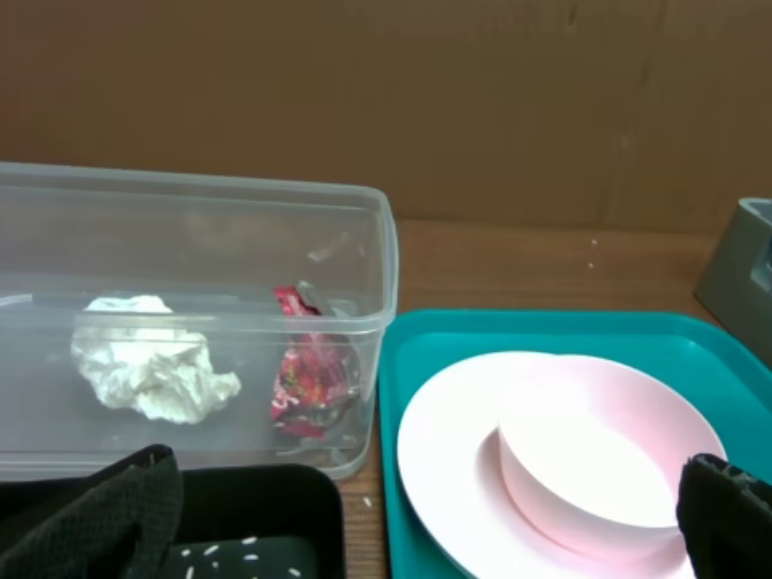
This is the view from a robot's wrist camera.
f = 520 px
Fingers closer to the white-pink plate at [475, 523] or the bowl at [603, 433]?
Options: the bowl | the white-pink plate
the white-pink plate
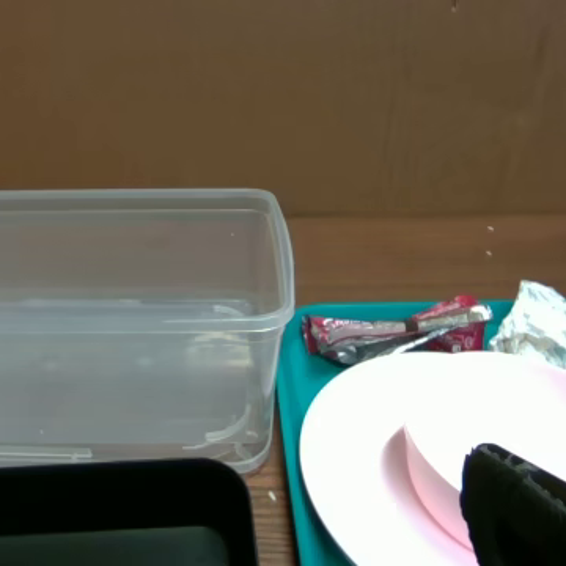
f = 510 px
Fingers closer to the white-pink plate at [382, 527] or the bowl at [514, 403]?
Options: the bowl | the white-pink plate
the white-pink plate
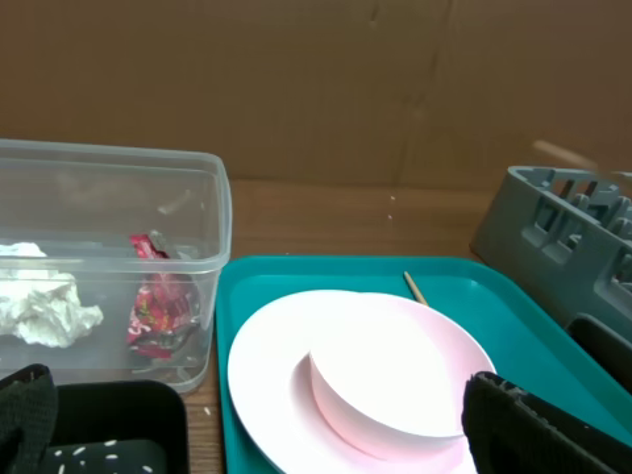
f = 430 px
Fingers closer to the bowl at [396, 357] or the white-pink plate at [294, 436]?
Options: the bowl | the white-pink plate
the white-pink plate
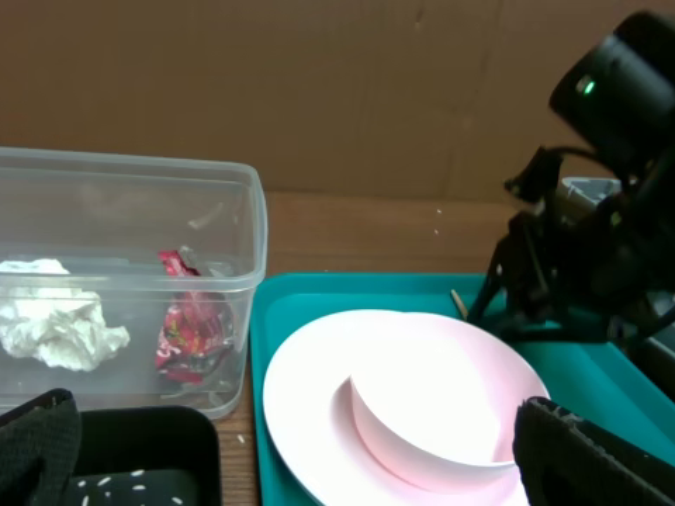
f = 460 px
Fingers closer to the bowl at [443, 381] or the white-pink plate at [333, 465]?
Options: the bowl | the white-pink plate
the white-pink plate
